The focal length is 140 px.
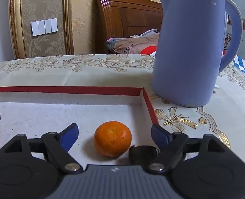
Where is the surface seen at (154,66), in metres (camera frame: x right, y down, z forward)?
(0.071, -0.073, 0.307)

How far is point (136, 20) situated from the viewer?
1249 mm

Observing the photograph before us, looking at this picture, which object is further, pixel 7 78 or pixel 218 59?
pixel 7 78

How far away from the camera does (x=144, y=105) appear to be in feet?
0.765

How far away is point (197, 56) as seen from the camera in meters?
0.223

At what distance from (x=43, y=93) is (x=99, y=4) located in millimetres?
995

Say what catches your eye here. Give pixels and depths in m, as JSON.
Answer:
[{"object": "red-rimmed tray", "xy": [68, 90], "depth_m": 0.239}, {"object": "mandarin", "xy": [112, 138], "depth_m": 0.157}]

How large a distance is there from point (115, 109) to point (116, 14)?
1.079 metres

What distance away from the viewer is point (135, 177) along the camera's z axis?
5.4 cm

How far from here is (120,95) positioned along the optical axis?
24.7cm

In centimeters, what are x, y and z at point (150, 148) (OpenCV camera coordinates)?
(3.0, 5.2, 14.5)

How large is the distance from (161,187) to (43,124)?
8.31 inches

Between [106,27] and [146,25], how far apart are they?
23.10 inches

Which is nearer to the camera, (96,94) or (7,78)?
(96,94)

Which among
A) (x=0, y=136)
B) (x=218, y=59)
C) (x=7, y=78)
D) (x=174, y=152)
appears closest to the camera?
(x=174, y=152)

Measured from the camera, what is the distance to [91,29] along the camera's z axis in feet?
3.428

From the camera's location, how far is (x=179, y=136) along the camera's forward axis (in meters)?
0.092

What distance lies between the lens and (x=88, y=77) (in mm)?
349
